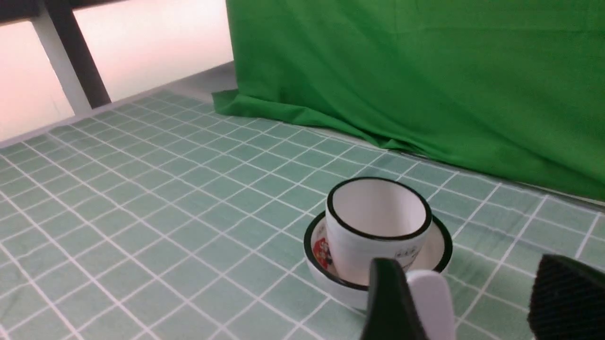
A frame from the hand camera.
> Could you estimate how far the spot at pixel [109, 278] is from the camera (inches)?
About 15.8 inches.
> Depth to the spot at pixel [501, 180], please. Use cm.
About 48.2 centimeters.
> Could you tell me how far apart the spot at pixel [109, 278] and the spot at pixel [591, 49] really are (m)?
About 0.488 meters.
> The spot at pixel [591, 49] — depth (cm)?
About 38.9 centimeters.
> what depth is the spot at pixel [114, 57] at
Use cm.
About 136.9 centimeters.
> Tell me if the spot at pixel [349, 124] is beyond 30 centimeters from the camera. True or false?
True.
